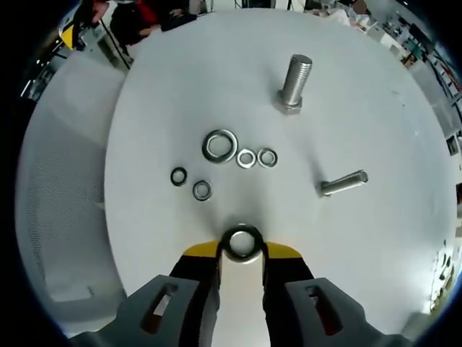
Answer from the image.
the washer seen at <221, 133> span across (cm) = 3.4
Distance (the washer seen at <221, 133>, the large bolt seen at <287, 103>) (cm) = 7.4
